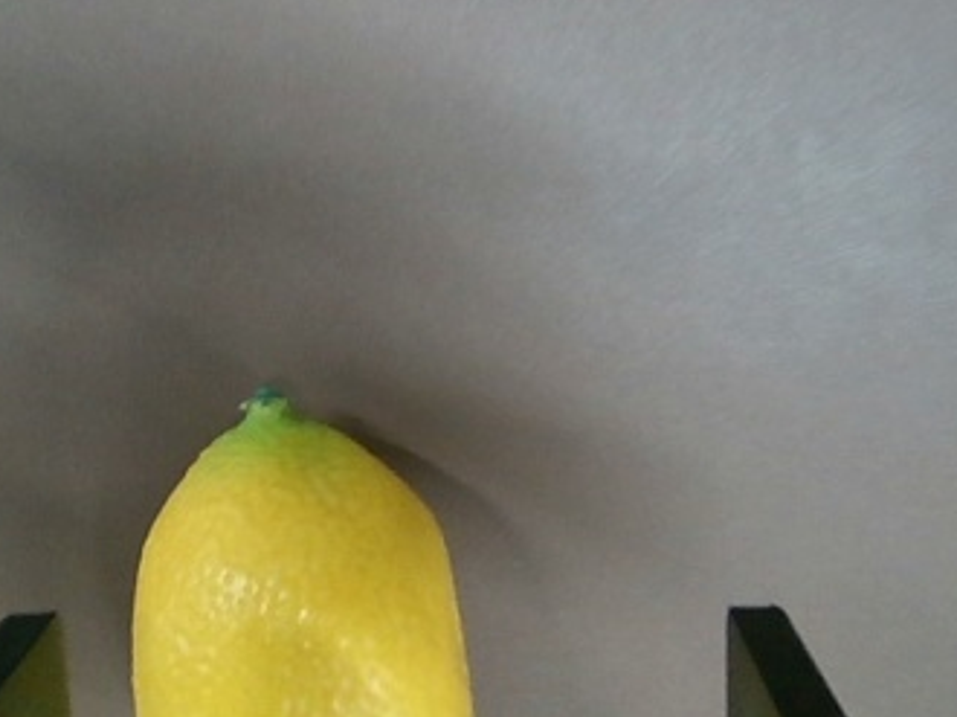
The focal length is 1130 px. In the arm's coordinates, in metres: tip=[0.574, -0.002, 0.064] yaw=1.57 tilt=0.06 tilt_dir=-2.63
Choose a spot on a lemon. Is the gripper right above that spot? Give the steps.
Lemon: at (300, 663)
Going straight down, the gripper lands at: (418, 535)
Offset right in the image ≈ -0.018 m
Offset up in the image ≈ -0.013 m
Image right, in the arm's axes = (cos(yaw), sin(yaw)) = (cos(1.57), sin(1.57)) = (0.001, 1.000)
Image up, in the arm's axes = (-sin(yaw), cos(yaw)) = (-1.000, 0.001)
Move = offset right * image right + offset up * image up = -0.018 * (0.001, 1.000) + (-0.013) * (-1.000, 0.001) = (0.013, -0.018) m
New position = tip + move = (0.574, -0.002) + (0.013, -0.018) = (0.587, -0.020) m
Length of the move = sqrt(0.013^2 + (-0.018)^2) = 0.022 m
Lined up (within 0.02 m)? 0.022 >= 0.02, so no
